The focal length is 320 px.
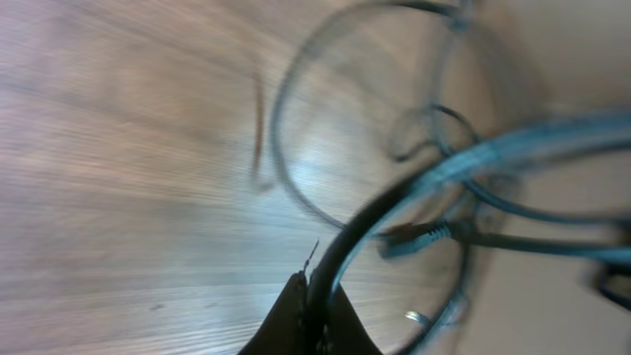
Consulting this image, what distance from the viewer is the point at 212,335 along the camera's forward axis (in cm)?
31.4

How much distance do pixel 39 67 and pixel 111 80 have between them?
0.04 meters

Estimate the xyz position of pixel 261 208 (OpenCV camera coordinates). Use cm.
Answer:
(-5.3, 2.9, 31.1)

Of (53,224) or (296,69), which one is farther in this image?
(296,69)

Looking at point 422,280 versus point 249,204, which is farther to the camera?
point 422,280

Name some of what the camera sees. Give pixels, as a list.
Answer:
- black cable (414, 192)

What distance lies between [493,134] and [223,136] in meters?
0.55

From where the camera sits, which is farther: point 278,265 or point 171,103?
point 278,265

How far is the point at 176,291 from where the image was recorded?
10.91 inches

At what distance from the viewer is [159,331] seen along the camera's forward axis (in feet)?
0.91

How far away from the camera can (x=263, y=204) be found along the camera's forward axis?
312mm

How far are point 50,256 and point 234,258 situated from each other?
140mm

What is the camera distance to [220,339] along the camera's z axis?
0.32m

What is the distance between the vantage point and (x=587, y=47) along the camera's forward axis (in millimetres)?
547

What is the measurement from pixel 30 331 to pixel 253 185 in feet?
0.61

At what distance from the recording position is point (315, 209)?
359 millimetres

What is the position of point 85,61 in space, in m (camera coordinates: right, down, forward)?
(-0.143, -0.073, 0.196)

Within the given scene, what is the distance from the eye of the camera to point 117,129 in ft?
0.71
